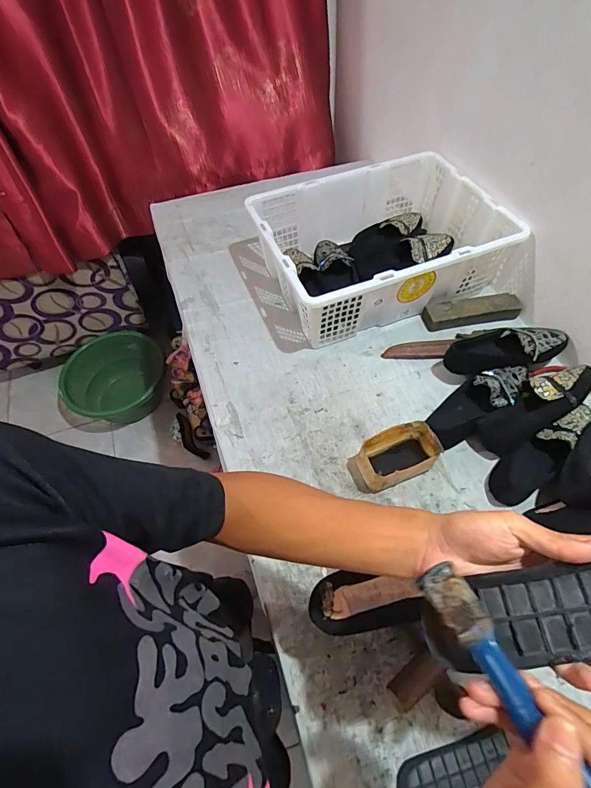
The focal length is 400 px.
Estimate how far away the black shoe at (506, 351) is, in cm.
73.4
